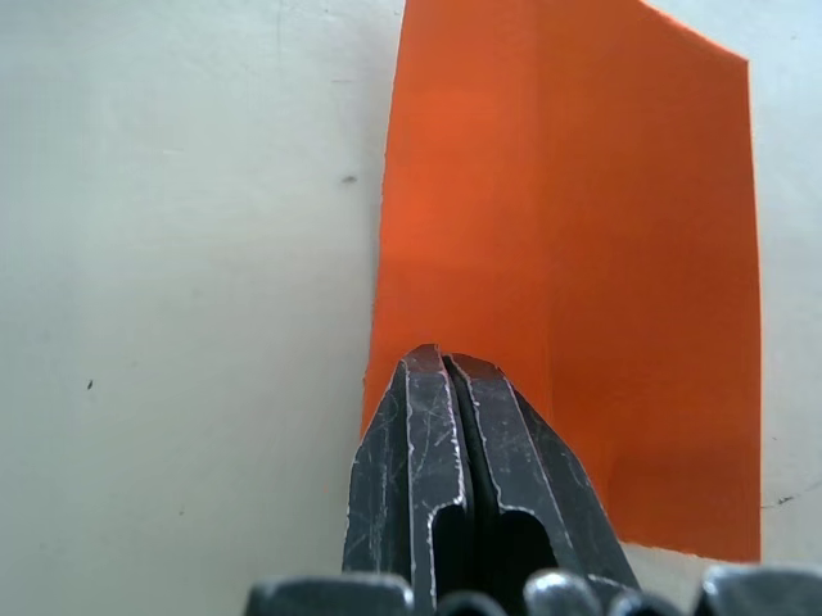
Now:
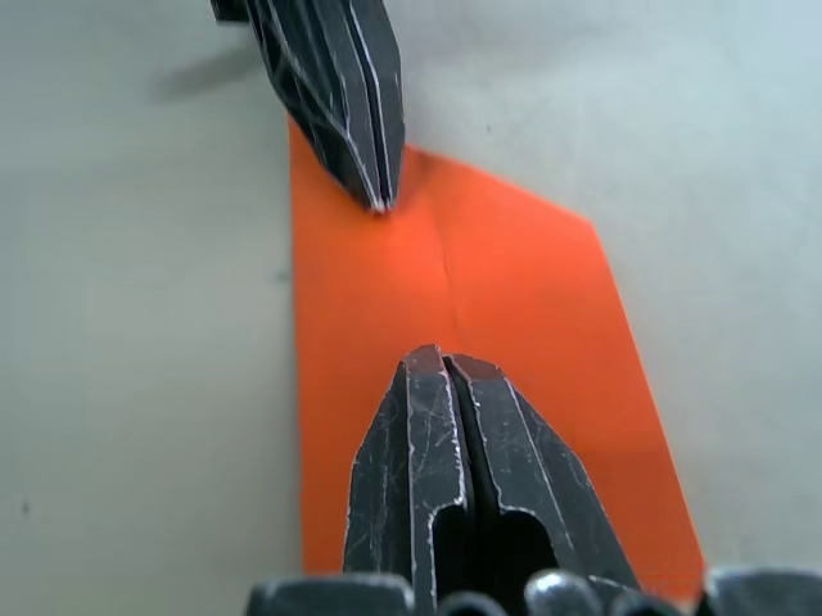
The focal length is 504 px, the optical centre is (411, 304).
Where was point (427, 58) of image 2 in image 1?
out of view
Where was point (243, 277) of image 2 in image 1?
[302, 181]
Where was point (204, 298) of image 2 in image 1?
[262, 200]
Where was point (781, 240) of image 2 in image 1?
out of view
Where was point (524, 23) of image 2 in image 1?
out of view
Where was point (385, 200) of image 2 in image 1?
moved
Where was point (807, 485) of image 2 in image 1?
out of view
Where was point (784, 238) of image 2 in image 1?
out of view
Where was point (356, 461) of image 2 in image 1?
on the gripper
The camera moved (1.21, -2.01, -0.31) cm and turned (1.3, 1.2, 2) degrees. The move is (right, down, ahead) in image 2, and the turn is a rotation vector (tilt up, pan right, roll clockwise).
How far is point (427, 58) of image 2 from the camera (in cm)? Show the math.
Same point in image 1: out of view, so can't triangulate
Estimated depth ≈ 16.0 cm
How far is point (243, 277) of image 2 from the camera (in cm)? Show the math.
Same point in image 1: (302, 181)
Lens distortion: small
Without the rotation = (302, 181) rotated by (-1.3, -1.2, -2) degrees = (287, 197)
Disparity in y = 197 - 277 = -80 px
Pixels from centre = 197 - 304 = -107 px
Depth = (focal length × move down - pixels from centre × move ahead) / disparity = (504 × (-2.01) - (-107) × (-0.31)) / (-80) = (-1013.04 - 33.17) / (-80) = -1046.21 / (-80) = 13.1 cm
